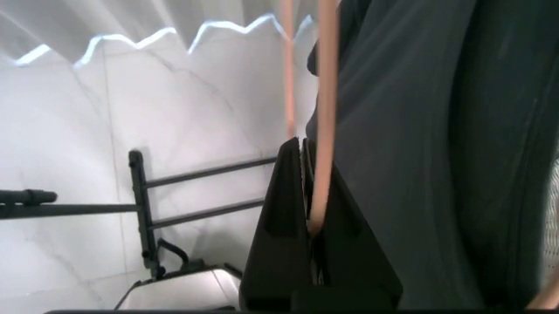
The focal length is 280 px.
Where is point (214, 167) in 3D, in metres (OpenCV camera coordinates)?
(-0.224, 0.045, 1.020)

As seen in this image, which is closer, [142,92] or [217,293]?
[217,293]

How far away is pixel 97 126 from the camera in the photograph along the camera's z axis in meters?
1.017

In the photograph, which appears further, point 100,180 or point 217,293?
point 100,180

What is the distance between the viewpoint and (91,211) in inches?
26.68

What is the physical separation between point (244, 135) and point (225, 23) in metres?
0.438

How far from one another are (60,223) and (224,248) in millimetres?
564

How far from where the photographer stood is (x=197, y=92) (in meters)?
1.061

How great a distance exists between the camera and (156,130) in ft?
3.376

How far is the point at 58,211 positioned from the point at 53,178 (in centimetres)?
52.5

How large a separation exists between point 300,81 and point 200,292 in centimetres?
80.2

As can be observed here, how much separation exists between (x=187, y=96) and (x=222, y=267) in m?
0.633

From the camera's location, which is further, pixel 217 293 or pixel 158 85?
pixel 158 85

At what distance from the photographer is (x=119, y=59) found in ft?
3.471

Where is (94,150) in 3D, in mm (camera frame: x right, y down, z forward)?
(-652, -17, 1002)

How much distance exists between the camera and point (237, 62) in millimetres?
1090

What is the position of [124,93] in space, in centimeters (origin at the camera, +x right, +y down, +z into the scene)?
(-56.5, -23.0, 104.2)

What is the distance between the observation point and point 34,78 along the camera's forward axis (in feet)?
3.350

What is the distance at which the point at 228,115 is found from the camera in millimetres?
1057

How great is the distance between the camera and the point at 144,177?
3.277 feet

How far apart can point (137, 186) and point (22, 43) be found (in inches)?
25.12
